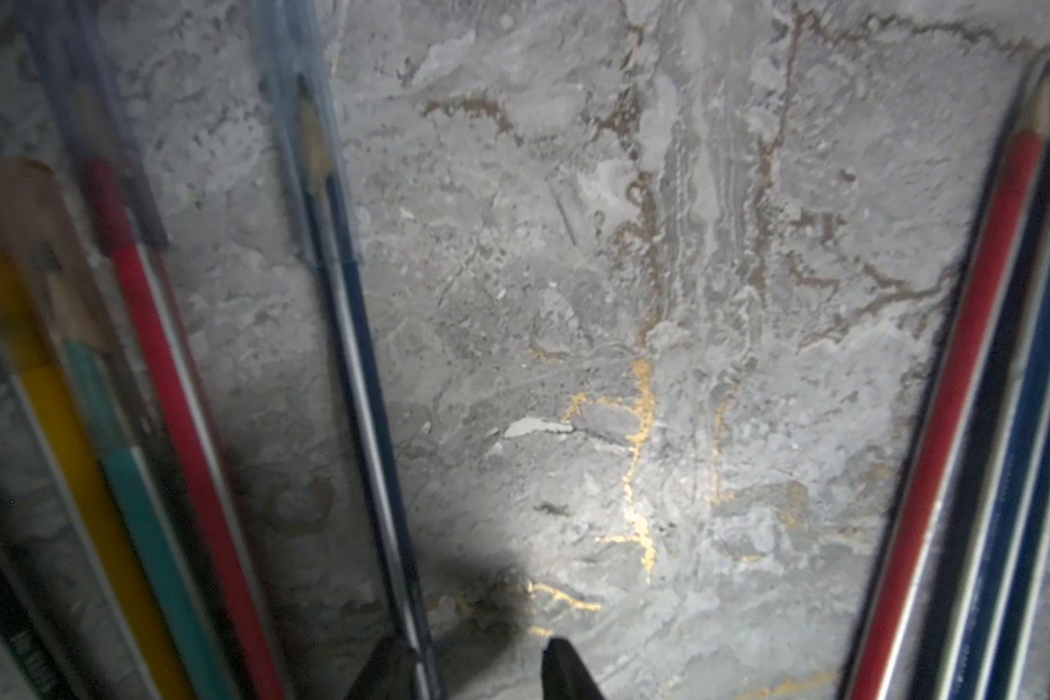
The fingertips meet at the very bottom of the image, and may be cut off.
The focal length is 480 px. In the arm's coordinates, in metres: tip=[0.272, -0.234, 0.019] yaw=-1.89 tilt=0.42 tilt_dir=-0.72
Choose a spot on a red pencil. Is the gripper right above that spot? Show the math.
Red pencil: at (1008, 207)
Spot straight below the gripper: (471, 641)
Offset right in the picture ≈ 0.124 m
Offset up in the picture ≈ 0.090 m
Picture right, in the arm's axes = (cos(yaw), sin(yaw)) = (cos(-1.89), sin(-1.89)) = (-0.314, -0.949)
Picture up, in the arm's axes = (-sin(yaw), cos(yaw)) = (0.949, -0.314)
Move = offset right × picture right + offset up × picture up = 0.124 × (-0.314, -0.949) + 0.090 × (0.949, -0.314) = (0.046, -0.146) m
Goal = tip + move = (0.272, -0.234) + (0.046, -0.146) = (0.318, -0.380) m
Distance to move = √(0.046² + (-0.146)²) = 0.153 m
Lined up (within 0.02 m)? 0.153 ≥ 0.02, so no
